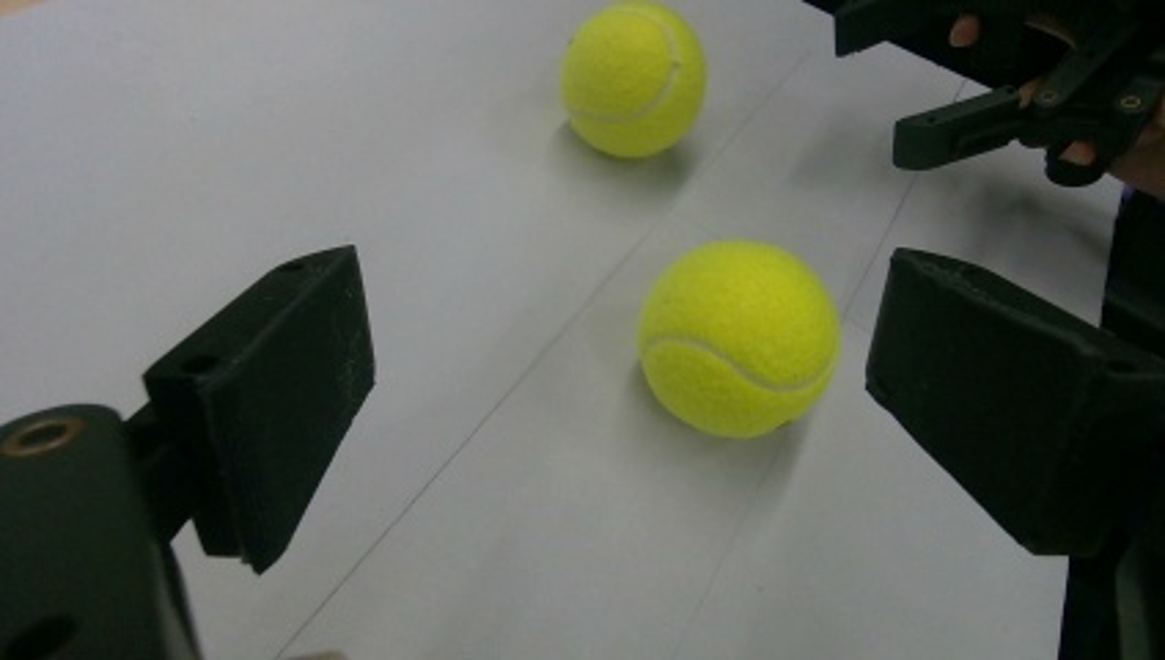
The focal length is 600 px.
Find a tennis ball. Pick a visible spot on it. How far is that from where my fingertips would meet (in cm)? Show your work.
Where the fingertips would meet: at (608, 304), depth ≈ 10.8 cm
Tennis ball: at (737, 323), depth ≈ 17.5 cm
Forward = object depth − fingertip depth = 17.5 − 10.8 = 6.7 cm
Right of the fingertips ≈ 4.1 cm
Down from the fingertips ≈ 0.3 cm
Total distance = √(forward² + right² + down²) = √(6.7² + 4.1² + 0.3²) = 7.9 cm
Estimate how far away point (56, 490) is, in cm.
5.5
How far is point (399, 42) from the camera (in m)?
0.31
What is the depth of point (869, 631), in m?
0.19
